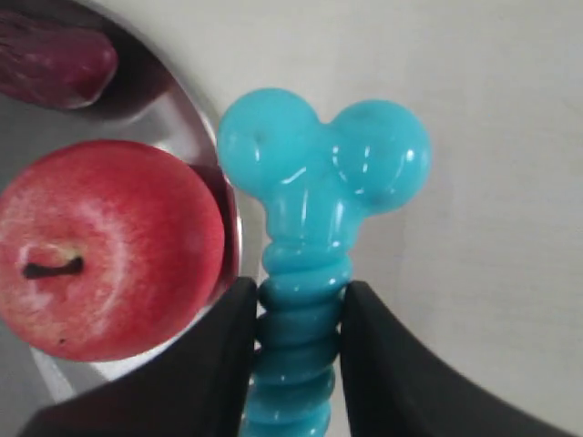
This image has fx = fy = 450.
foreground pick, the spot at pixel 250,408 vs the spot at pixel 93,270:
The spot at pixel 250,408
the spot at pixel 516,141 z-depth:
0.202 m
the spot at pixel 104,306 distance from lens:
0.141 m
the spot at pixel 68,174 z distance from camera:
0.145 m
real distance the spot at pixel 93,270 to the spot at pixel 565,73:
0.210 m
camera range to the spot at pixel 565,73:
0.203 m
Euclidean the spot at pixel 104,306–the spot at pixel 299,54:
0.140 m
